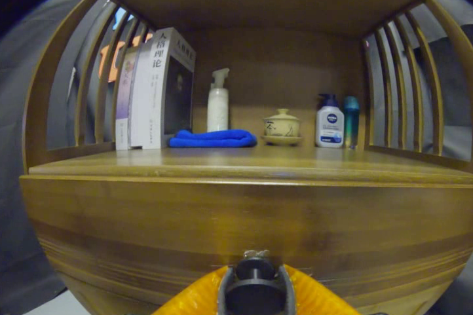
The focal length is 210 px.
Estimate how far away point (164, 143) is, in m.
0.325
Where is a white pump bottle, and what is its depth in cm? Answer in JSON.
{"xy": [218, 103], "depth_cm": 40.8}
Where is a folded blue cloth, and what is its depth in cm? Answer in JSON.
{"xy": [213, 138], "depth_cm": 33.1}
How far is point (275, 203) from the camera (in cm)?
13.5
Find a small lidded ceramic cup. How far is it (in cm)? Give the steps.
Position in the image: (282, 125)
Edge pixels: (264, 127), (299, 127)
Size in pixels = 299 − 264 = 35 px
Real size ≈ 6.9 cm
Distance = focal length × real size / size in pixels = 210 × 6.9 / 35 = 41.4 cm
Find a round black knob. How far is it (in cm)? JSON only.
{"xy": [254, 287], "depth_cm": 10.4}
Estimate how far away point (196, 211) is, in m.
0.136
